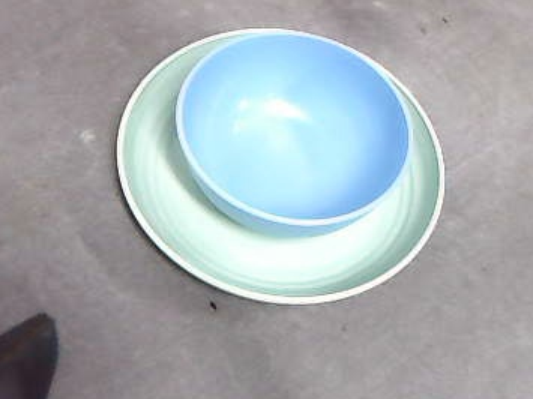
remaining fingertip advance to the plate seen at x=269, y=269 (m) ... 0.239
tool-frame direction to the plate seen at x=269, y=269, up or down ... down
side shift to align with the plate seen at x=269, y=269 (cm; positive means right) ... -2.5
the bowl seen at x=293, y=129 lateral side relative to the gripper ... left
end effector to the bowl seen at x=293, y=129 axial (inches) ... 12.7
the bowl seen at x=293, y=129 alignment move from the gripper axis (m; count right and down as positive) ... [-0.013, 0.063]
